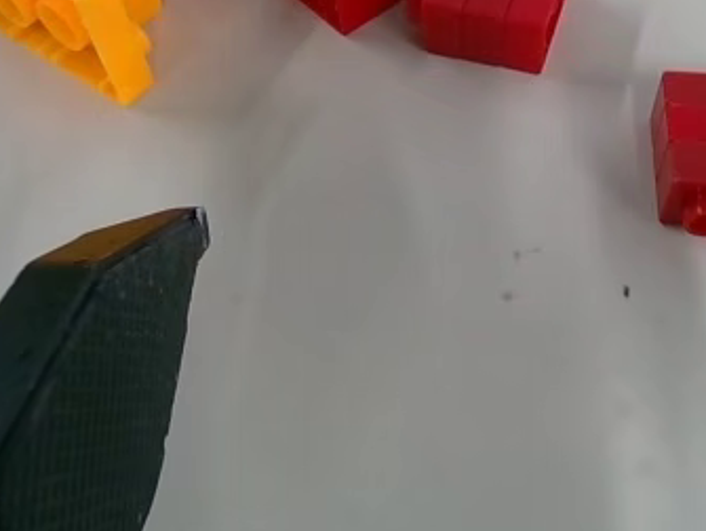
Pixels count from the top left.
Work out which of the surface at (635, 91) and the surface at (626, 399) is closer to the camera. The surface at (626, 399).
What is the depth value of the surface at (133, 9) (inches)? 7.5 in.
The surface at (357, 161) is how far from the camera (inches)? 6.7 in.
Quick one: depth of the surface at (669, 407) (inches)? 5.3 in.
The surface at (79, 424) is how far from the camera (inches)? 2.8 in.
